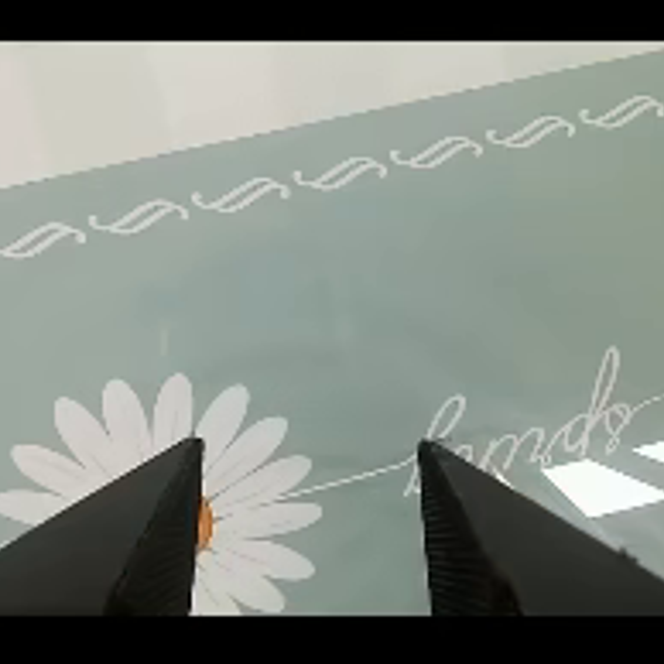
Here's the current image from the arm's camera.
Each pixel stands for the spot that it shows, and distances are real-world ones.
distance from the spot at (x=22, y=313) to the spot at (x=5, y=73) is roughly 7.8 centimetres
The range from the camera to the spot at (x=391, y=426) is 32.1 centimetres.
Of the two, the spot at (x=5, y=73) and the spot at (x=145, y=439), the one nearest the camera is the spot at (x=5, y=73).
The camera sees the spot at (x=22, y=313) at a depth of 27.9 centimetres.
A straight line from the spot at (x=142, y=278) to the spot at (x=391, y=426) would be 11.1 centimetres long.
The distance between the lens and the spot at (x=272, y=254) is 29.2 centimetres.
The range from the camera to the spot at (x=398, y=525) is 33.4 centimetres.
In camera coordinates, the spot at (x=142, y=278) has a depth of 28.4 centimetres.
